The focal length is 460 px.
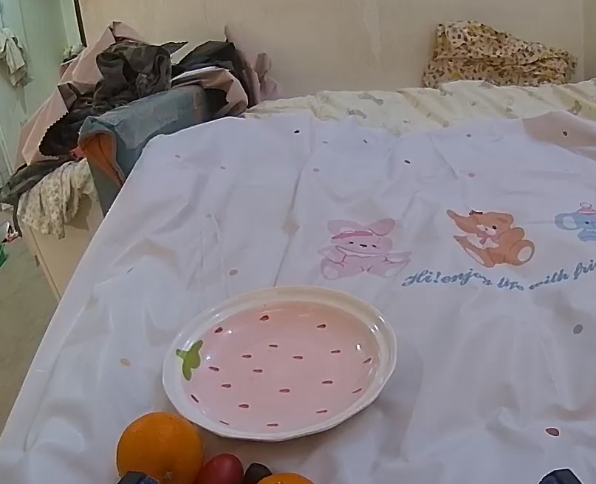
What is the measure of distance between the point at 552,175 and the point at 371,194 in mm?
322

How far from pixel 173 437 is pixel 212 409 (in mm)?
72

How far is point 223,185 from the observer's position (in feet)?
2.52

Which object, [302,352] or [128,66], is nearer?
[302,352]

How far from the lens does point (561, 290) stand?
41.0cm

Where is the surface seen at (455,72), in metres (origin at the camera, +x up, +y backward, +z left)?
(0.700, -1.655, -0.592)

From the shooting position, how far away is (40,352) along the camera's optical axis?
0.47 meters

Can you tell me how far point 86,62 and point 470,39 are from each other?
1.35m

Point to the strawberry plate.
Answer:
(286, 423)

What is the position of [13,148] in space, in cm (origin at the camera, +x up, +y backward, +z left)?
(76.5, -272.9, 199.5)

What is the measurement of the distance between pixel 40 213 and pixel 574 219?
39.78 inches

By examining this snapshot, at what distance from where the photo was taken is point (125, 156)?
0.68 m

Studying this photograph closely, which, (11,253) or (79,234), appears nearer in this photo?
(79,234)

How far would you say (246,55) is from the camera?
5.027 ft

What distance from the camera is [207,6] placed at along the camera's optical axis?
1617 mm

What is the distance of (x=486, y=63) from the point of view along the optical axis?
5.286 feet

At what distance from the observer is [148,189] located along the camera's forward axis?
0.67 m

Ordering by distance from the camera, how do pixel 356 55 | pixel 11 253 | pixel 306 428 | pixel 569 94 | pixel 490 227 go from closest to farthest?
1. pixel 306 428
2. pixel 490 227
3. pixel 569 94
4. pixel 356 55
5. pixel 11 253
